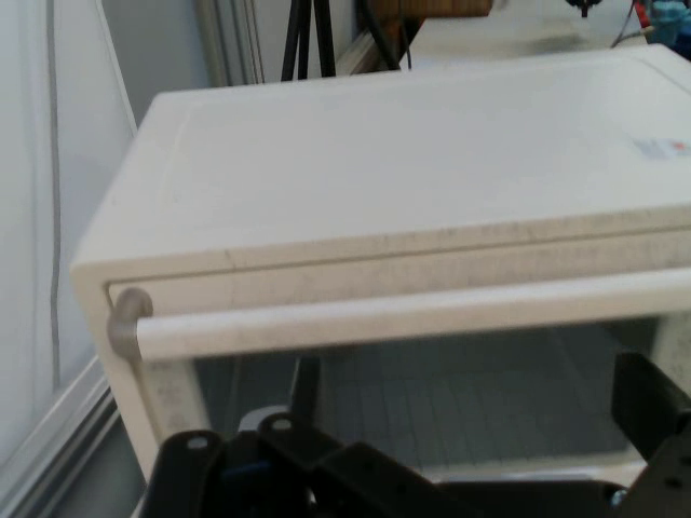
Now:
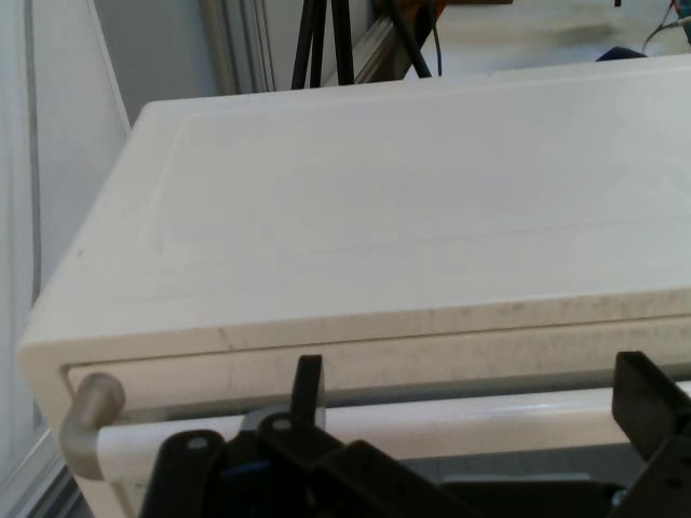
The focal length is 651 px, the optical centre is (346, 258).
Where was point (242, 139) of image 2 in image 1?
[239, 121]
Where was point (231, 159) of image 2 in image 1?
[231, 135]
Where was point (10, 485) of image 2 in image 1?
[34, 435]
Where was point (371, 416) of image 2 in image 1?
[341, 307]
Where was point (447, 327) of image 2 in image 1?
[400, 248]
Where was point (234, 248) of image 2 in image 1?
[236, 198]
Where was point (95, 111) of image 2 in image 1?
[105, 110]
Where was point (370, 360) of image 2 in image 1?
[342, 277]
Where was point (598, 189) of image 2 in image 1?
[525, 151]
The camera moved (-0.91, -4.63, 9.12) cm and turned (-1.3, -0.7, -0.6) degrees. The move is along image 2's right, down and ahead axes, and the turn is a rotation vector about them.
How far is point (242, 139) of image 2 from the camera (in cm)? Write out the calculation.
In image 1: (239, 121)
Lens distortion: small
With the camera's turn undone = (239, 121) rotated by (1.3, 0.7, 0.6) degrees = (248, 105)
Shift in y = 105 - 139 = -34 px
Pixels from centre = 105 - 258 = -153 px
Depth = (focal length * move down - pixels from centre * move ahead) / shift = (651 * (-4.63) - (-153) * 9.12) / (-34) = (-3014.13 - (-1395.36)) / (-34) = -1618.77 / (-34) = 47.6 cm
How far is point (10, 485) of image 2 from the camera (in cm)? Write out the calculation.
In image 1: (34, 435)
Lens distortion: small
With the camera's turn undone = (34, 435) rotated by (1.3, 0.7, 0.6) degrees = (44, 415)
Shift in y = 415 - 485 = -70 px
Pixels from centre = 415 - 258 = 157 px
Depth = (focal length * move down - pixels from centre * move ahead) / shift = (651 * (-4.63) - 157 * 9.12) / (-70) = (-3014.13 - 1431.84) / (-70) = -4445.97 / (-70) = 63.5 cm
